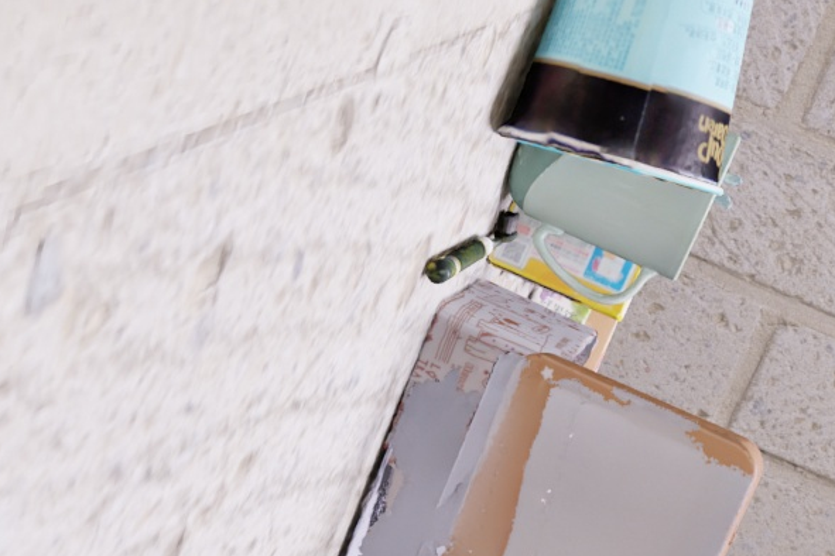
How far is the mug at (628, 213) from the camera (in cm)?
71.0
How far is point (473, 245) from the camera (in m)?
0.662
